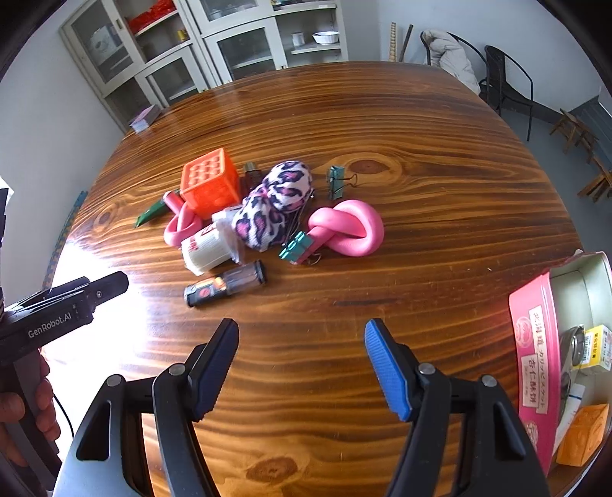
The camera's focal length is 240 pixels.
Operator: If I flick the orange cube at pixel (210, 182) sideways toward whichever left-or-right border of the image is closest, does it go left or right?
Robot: Left.
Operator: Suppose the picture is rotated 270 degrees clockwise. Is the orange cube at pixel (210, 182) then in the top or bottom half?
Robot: Bottom.
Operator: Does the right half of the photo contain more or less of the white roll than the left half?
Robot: Less.
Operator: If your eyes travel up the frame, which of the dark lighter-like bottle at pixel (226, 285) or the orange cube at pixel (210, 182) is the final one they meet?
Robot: The orange cube.
